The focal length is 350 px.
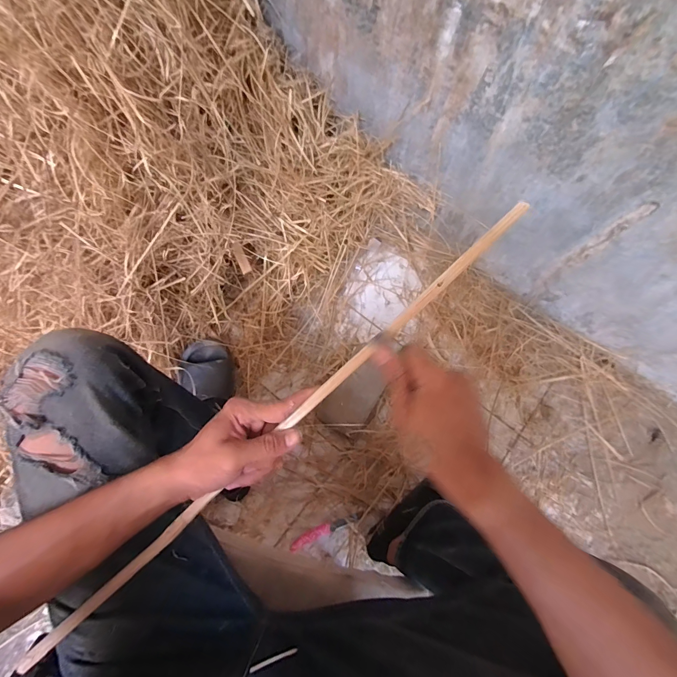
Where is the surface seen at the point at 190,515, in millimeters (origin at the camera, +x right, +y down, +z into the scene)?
(-147, 175, 348)

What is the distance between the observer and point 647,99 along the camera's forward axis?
0.480 metres

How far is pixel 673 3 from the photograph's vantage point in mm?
405

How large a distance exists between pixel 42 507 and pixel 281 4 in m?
0.942

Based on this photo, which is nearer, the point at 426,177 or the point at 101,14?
the point at 101,14

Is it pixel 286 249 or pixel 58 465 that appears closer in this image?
pixel 58 465

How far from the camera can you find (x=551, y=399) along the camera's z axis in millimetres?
872

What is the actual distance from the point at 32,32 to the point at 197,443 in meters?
0.609

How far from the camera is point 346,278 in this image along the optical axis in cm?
92.9

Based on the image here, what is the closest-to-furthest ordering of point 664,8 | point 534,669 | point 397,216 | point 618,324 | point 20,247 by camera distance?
1. point 534,669
2. point 664,8
3. point 20,247
4. point 618,324
5. point 397,216

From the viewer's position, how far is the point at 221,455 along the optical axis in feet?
1.026

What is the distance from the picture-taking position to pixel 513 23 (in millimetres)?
514

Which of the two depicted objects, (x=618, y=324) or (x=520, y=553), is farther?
(x=618, y=324)

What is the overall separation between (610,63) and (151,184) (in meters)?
0.728

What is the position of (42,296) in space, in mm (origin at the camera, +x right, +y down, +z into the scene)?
(-530, -75, 635)

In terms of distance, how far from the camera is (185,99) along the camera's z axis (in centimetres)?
60.2

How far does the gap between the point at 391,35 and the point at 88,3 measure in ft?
1.567

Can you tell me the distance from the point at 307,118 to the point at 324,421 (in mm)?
679

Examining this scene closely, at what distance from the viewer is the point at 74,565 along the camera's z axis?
0.319 m

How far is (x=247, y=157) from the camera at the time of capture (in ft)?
2.508

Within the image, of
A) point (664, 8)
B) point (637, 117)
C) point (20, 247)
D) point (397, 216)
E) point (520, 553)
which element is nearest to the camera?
point (520, 553)

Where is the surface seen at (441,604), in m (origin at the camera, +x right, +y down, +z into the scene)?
(0.117, 0.301, 0.396)
